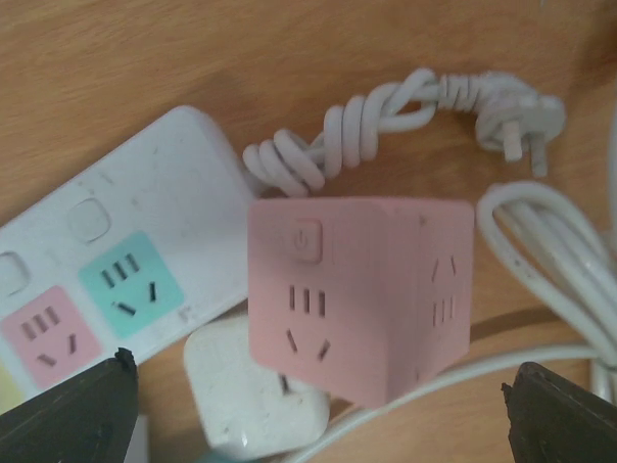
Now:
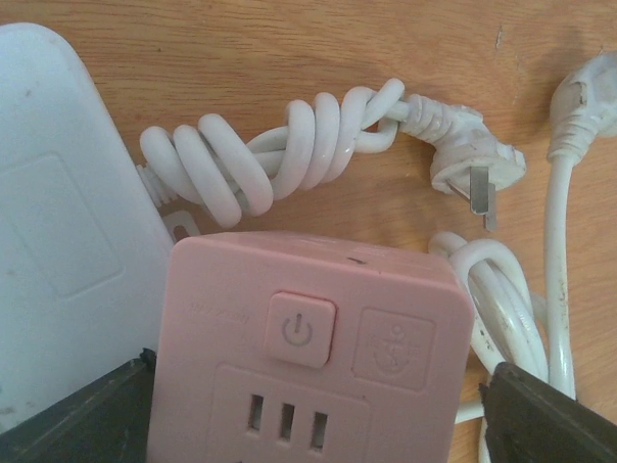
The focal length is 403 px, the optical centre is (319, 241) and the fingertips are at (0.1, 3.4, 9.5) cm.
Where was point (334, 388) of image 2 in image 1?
[325, 274]
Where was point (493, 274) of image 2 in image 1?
[534, 213]
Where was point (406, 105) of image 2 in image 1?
[435, 87]
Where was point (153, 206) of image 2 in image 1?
[250, 193]
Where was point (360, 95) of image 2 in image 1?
[382, 91]
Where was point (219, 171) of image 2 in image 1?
[283, 166]
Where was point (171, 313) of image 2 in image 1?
[250, 245]
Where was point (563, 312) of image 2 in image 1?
out of view
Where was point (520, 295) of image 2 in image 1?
[577, 232]
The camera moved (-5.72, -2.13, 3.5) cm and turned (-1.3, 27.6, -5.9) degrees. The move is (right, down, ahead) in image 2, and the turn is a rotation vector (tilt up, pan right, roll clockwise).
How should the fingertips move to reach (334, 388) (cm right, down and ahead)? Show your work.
Match in image 1: (325, 274)
Lens distortion: small
Without the rotation = (325, 274) rotated by (1.3, -27.6, 5.9) degrees = (113, 258)
Disparity in x = 113 - 334 = -221 px
Pixels from centre = 113 - 319 = -206 px
Depth = (focal length * move right - pixels from centre * move ahead) / disparity = (403 * (-5.72) - (-206) * 3.5) / (-221) = (-2305.16 - (-721)) / (-221) = -1584.16 / (-221) = 7.2 cm
Right of the camera = (x - centre x) * depth / focal length = (334 - 319) * 7.2 / 403 = 0.3 cm
Down from the camera = (y - centre y) * depth / focal length = (388 - 241) * 7.2 / 403 = 2.6 cm
From the fingertips = (right, down, depth) - fingertips = (0.3, 2.6, 7.2) - (0.1, 3.4, 9.5) = (0.2, -0.8, -2.3) cm
If I closed now, would that point be between the fingertips? maybe
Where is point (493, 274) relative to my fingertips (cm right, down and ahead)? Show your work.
Match in image 1: (534, 213)
Lens distortion: small
Without the rotation = (534, 213) rotated by (1.3, -27.6, 5.9) degrees = (325, 218)
Disparity in x = 325 - 493 = -168 px
Pixels from centre = 325 - 319 = 6 px
Depth = (focal length * move right - pixels from centre * move ahead) / disparity = (403 * (-5.72) - 6 * 3.5) / (-168) = (-2305.16 - 21) / (-168) = -2326.16 / (-168) = 13.8 cm
Right of the camera = (x - centre x) * depth / focal length = (493 - 319) * 13.8 / 403 = 6.0 cm
Down from the camera = (y - centre y) * depth / focal length = (274 - 241) * 13.8 / 403 = 1.1 cm
From the fingertips = (right, down, depth) - fingertips = (6.0, 1.1, 13.8) - (0.1, 3.4, 9.5) = (5.9, -2.3, 4.3) cm
If I closed now, would that point be between the fingertips? no
